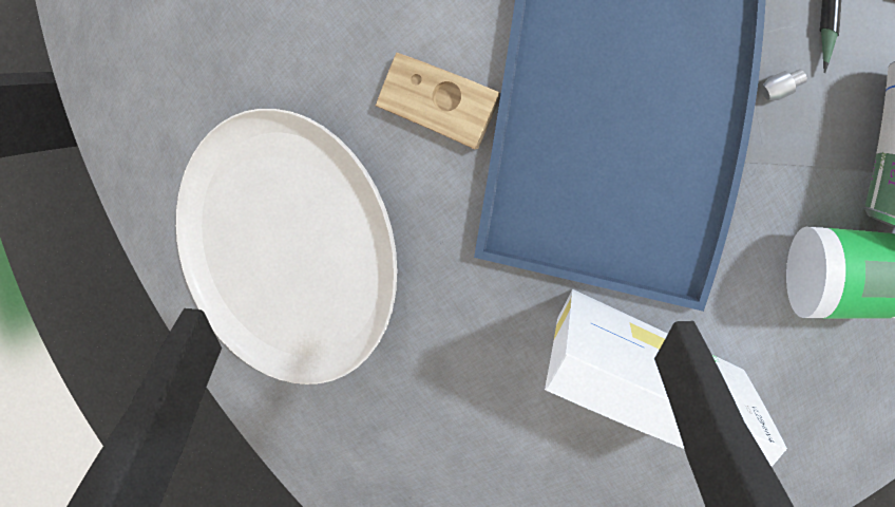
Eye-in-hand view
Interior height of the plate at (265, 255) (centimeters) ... 2 centimeters
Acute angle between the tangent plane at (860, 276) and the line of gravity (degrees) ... 76 deg
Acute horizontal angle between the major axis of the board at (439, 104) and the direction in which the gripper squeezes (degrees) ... 22 deg
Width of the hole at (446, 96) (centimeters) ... 2 centimeters
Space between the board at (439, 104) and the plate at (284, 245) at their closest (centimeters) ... 3 centimeters
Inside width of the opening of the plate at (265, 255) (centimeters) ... 23 centimeters
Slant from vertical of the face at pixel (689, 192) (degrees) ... 90 deg
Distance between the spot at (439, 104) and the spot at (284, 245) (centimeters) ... 18 centimeters
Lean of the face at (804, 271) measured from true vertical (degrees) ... 0 deg
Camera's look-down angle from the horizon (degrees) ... 67 deg
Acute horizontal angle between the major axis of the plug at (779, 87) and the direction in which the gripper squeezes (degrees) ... 30 deg
